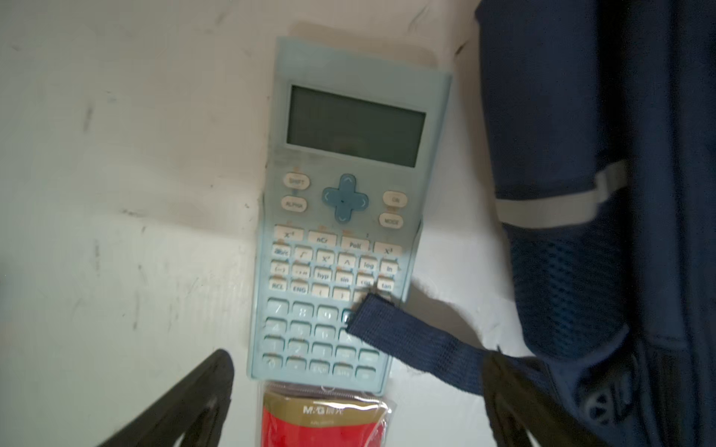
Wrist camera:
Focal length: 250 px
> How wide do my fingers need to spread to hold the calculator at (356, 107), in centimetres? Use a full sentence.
Side to side, the width of the calculator at (356, 107) is about 7.9 cm.
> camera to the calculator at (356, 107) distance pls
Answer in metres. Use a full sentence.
The calculator at (356, 107) lies at roughly 0.111 m from the camera.
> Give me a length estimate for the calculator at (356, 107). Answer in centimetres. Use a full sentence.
Measured end to end, the calculator at (356, 107) is approximately 16.4 cm.
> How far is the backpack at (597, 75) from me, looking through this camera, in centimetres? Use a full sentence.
Measured from the camera, the backpack at (597, 75) is 9.8 cm away.
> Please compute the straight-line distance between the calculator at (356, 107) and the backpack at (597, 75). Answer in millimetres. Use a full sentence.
In the real scene, the calculator at (356, 107) and the backpack at (597, 75) are separated by 96 mm, point to point.
